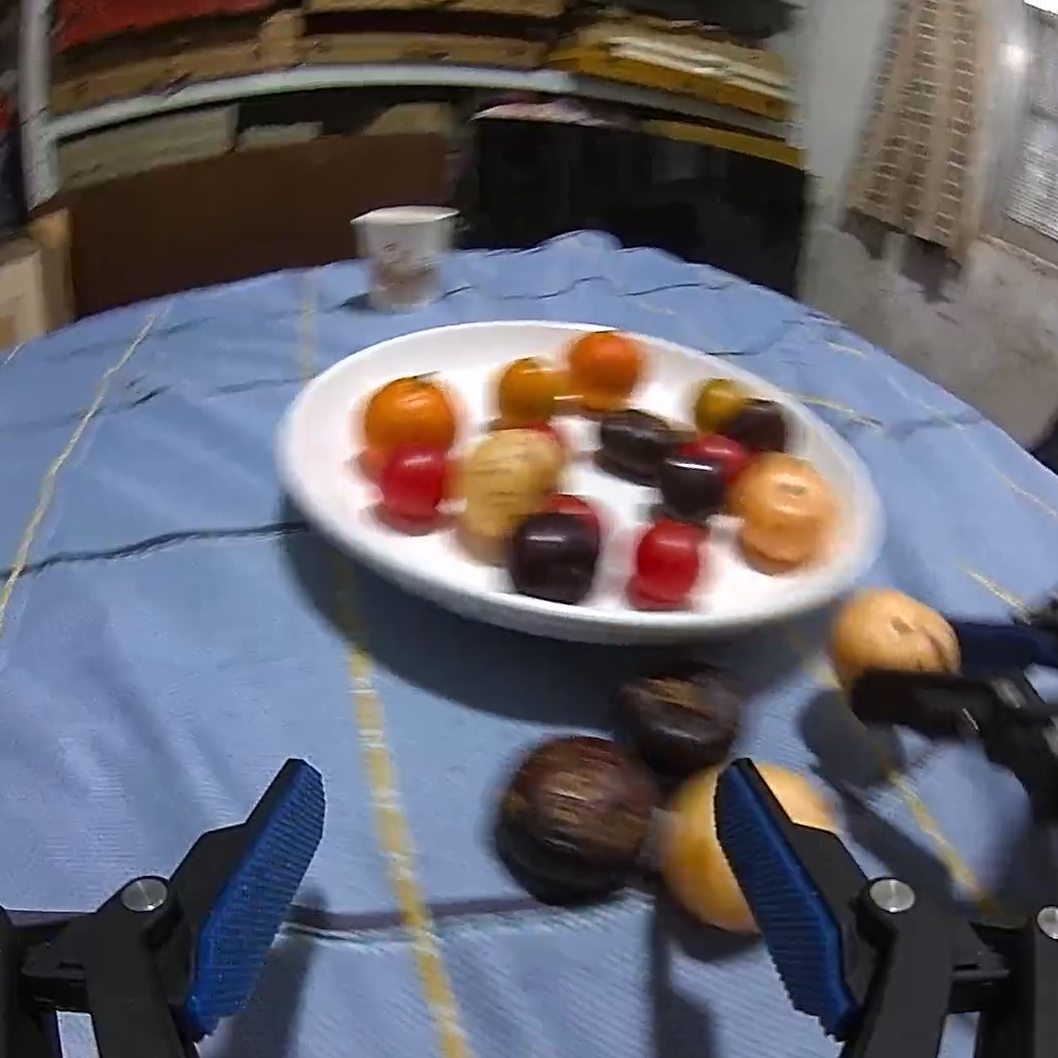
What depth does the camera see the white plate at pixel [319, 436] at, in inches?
Roughly 9.7 inches
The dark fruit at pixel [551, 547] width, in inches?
Roughly 1.0 inches
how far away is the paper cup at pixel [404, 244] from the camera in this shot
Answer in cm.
Roughly 42.3 centimeters
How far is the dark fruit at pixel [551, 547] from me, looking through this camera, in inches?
Roughly 6.8 inches
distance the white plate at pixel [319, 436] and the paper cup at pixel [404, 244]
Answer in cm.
Roughly 27.6 centimeters
